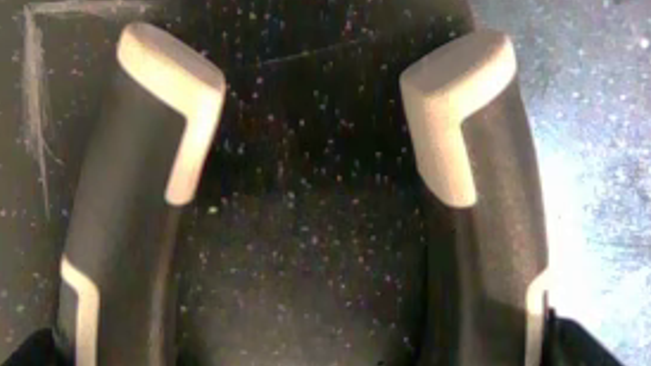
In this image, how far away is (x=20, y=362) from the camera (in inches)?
3.42

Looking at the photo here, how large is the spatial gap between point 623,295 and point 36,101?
0.080 metres

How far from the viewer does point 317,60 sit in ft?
0.304

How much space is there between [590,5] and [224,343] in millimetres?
63

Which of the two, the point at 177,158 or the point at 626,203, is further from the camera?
the point at 626,203

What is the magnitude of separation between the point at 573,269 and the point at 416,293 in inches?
0.83

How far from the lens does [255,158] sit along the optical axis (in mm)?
95

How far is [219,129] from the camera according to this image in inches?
3.68

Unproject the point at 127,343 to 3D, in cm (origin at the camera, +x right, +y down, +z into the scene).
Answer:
(-2.2, 1.7, 8.5)

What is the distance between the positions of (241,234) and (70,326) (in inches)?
0.92

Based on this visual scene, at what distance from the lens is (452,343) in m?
0.092

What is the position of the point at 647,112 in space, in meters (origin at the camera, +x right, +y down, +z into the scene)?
(0.041, -0.009, 0.100)

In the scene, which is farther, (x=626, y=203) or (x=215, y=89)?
(x=626, y=203)

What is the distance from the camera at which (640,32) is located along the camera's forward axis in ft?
0.318

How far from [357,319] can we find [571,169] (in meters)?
0.034

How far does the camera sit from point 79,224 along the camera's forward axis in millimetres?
83

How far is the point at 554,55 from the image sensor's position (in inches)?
3.80

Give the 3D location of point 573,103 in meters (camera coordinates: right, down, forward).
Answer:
(0.031, -0.010, 0.098)

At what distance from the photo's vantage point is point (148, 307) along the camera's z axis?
8.5 centimetres
